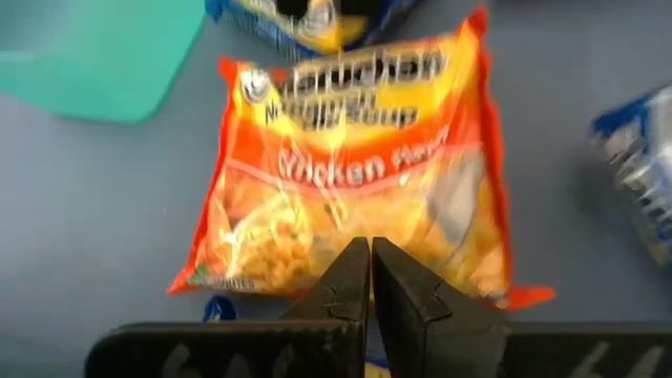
(1) depth from camera for the point at (427,86)
Measure in millimetres.
Solution: 123mm
(2) Find the depth of the point at (163,186). Measure in millimetres.
Solution: 185mm
(3) Could you estimate how far the point at (516,169) is from the camera (millimetres)?
Solution: 140mm
(4) Quick check: how far is the point at (163,186) from the point at (58,242) (millimetres)?
Solution: 70mm
(5) Along the viewing direction, how far away is the point at (99,240) (millimetres)?
Solution: 183mm
(6) Say whether the point at (58,242) sits closer to the lens than the point at (559,148) does. (Y/N)
Solution: N
(7) For this image, is the point at (114,60) less than 300mm away from the camera? (Y/N)
Solution: Y
